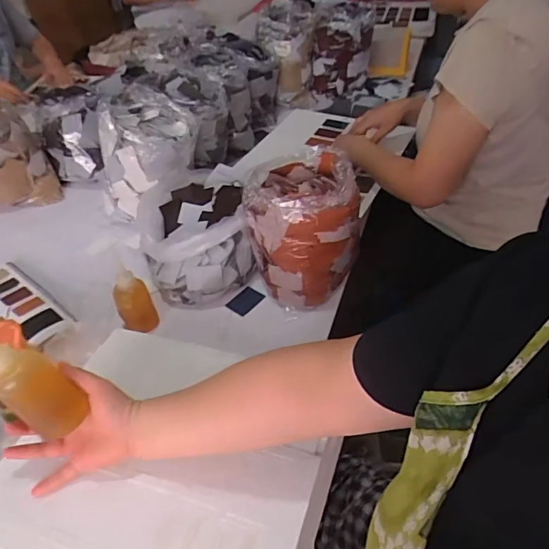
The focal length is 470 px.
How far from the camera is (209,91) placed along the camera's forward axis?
1.164m

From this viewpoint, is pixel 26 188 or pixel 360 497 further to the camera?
pixel 26 188

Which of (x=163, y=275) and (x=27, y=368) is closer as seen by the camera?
(x=27, y=368)

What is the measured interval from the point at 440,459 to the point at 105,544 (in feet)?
1.187

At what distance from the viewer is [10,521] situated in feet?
1.633

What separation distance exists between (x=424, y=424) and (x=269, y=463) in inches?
10.62

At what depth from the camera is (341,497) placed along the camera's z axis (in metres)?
0.678

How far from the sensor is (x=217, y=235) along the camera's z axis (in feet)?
2.801

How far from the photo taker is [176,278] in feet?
2.870

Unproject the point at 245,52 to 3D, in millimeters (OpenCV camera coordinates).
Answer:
(-81, -618, 1304)

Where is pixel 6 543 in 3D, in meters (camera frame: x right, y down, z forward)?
(-0.275, 0.276, 0.482)

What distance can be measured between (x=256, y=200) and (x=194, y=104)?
397mm

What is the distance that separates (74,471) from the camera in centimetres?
52.4

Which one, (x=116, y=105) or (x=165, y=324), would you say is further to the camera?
(x=116, y=105)

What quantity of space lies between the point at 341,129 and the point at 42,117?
0.769 metres

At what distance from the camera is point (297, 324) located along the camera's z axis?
2.844 ft

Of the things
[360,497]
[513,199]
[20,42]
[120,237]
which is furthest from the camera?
[20,42]

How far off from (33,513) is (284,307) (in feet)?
1.661

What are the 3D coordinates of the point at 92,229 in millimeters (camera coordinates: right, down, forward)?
(-420, -103, 1082)

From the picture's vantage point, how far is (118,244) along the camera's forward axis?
100.6 cm

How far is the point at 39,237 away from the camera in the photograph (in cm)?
107.4

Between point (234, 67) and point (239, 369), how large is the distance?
945 millimetres

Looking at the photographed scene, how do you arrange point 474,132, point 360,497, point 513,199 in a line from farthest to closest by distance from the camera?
point 513,199
point 474,132
point 360,497
